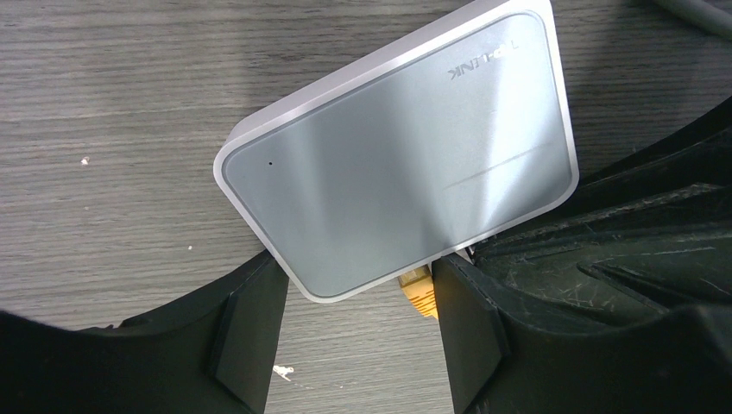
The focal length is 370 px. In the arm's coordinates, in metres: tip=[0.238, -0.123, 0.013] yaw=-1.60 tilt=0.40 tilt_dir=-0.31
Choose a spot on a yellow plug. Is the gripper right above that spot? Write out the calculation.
Yellow plug: at (415, 280)
Spot straight below the gripper: (357, 253)
Gap right in the image ~ 0.022 m
Gap up in the image ~ -0.009 m
Image right, in the arm's axes = (cos(yaw), sin(yaw)) = (cos(-1.60), sin(-1.60)) = (-0.029, -1.000)
Image up, in the arm's axes = (-sin(yaw), cos(yaw)) = (1.000, -0.029)
Move = gap right * image right + gap up * image up = 0.022 * (-0.029, -1.000) + (-0.009) * (1.000, -0.029) = (-0.010, -0.022) m
New position = tip + move = (0.238, -0.123) + (-0.010, -0.022) = (0.228, -0.145) m
Length of the move = sqrt((-0.010)**2 + (-0.022)**2) = 0.024 m
Lined up (within 0.02 m)? 0.024 >= 0.02, so no
